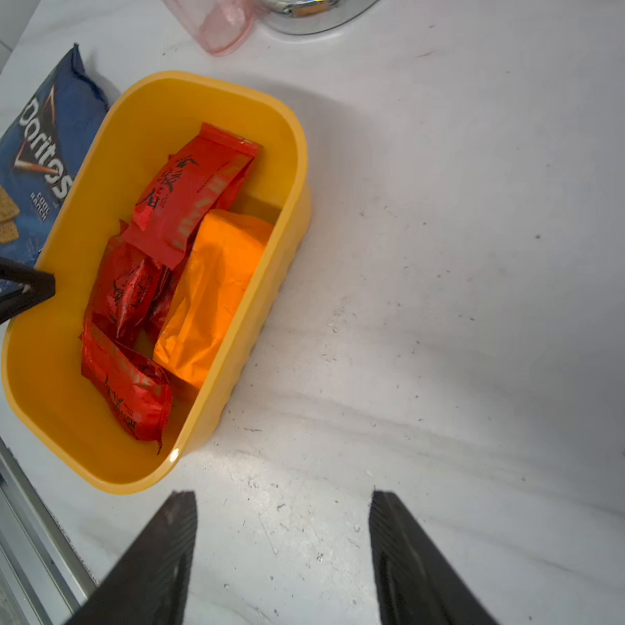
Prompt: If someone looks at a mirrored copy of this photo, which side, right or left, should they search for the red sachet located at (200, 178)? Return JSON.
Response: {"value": "right"}

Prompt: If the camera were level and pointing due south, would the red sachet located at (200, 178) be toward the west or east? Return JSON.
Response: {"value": "east"}

